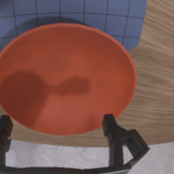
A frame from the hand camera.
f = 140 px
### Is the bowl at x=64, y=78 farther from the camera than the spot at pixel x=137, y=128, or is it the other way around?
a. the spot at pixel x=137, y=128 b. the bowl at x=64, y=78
a

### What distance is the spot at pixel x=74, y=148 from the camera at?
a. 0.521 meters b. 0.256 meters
a

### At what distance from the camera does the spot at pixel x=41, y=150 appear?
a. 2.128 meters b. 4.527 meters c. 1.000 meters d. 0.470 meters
d

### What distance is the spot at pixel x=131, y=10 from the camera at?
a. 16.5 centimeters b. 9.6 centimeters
a

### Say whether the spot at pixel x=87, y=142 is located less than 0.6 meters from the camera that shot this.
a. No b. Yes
b

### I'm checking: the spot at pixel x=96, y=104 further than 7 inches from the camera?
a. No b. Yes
b

